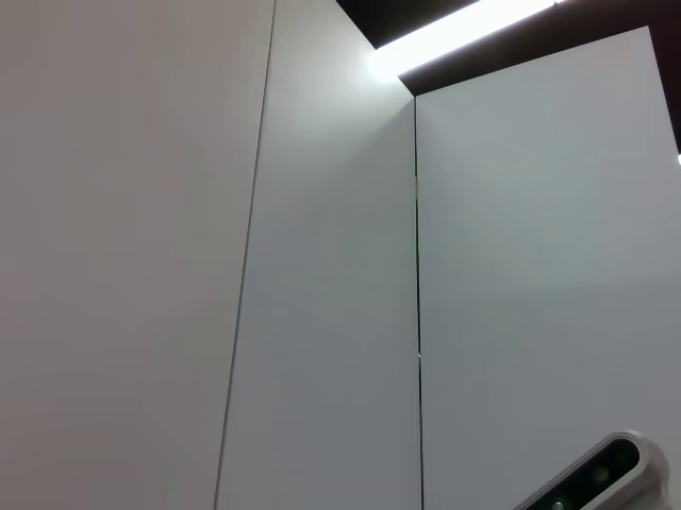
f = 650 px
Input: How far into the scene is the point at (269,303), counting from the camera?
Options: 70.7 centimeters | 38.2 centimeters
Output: 70.7 centimeters
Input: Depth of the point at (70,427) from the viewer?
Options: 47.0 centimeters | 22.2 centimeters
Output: 47.0 centimeters
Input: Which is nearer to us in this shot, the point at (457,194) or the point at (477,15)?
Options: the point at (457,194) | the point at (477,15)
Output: the point at (457,194)
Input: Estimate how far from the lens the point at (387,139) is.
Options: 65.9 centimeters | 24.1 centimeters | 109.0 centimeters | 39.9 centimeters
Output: 109.0 centimeters
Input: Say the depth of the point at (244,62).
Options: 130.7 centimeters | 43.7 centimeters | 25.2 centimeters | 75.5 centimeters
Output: 75.5 centimeters
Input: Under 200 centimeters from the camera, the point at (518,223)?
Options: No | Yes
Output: Yes
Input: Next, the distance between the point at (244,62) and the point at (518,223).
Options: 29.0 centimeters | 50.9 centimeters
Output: 50.9 centimeters
